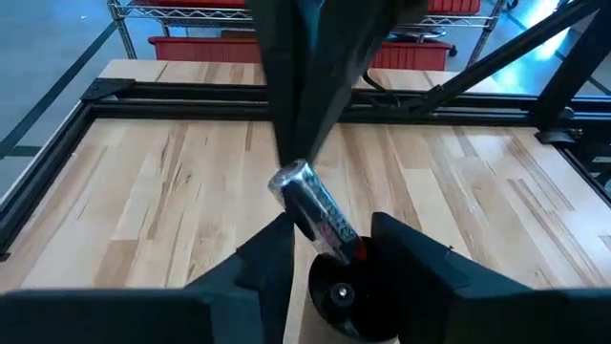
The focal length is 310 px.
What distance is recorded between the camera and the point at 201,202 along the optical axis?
363 millimetres

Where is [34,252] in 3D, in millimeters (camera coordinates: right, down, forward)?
(-273, 78, 305)

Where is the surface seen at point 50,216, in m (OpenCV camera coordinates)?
(-0.282, 0.046, 0.335)

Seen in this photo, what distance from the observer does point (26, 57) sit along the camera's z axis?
6.357 feet

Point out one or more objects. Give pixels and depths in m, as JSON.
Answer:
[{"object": "silver battery", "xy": [315, 209], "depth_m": 0.092}]

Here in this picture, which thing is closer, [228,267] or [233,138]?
[228,267]

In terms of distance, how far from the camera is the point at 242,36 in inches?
41.56

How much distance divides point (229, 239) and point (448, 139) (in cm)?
35.4

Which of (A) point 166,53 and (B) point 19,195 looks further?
(A) point 166,53

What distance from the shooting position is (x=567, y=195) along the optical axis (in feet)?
1.334

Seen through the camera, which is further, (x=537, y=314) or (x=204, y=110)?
(x=204, y=110)

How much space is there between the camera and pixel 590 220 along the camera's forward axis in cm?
38.0

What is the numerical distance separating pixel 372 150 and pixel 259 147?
16.2 cm

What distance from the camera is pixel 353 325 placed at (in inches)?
3.33

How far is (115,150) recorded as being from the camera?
1.352 ft

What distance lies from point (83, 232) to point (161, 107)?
0.215 metres

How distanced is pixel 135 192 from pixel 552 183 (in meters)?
0.545

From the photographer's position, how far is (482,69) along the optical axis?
430 millimetres
